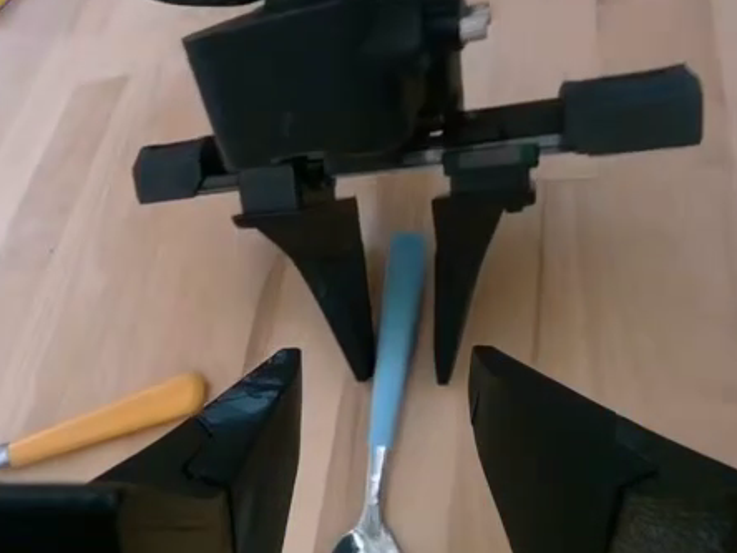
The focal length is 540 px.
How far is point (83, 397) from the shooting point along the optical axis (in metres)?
0.242

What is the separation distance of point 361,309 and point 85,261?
17.2cm

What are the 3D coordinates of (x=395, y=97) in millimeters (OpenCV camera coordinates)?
(6, -40, 121)

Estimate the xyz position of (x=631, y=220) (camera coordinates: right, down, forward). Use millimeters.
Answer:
(101, -22, 215)

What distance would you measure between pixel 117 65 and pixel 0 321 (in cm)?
19.2

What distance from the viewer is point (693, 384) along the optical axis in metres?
0.183

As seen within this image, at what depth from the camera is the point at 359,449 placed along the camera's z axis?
20.0 cm

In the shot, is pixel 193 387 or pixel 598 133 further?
pixel 193 387

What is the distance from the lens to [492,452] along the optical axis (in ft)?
0.303

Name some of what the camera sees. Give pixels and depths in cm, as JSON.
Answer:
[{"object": "wooden table", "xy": [43, 246], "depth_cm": 29.7}, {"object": "orange-handled spoon", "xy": [60, 435], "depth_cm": 22.7}, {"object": "blue-handled spoon", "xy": [390, 352], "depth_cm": 20.8}]

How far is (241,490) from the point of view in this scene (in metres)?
0.063

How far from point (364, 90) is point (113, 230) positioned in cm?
21.9

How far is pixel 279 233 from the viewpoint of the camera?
186 millimetres

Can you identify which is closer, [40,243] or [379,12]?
[379,12]

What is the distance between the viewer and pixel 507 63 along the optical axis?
10.53 inches

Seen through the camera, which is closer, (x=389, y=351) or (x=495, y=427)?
(x=495, y=427)

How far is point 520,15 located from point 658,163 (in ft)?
0.365

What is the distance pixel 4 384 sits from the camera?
258 millimetres
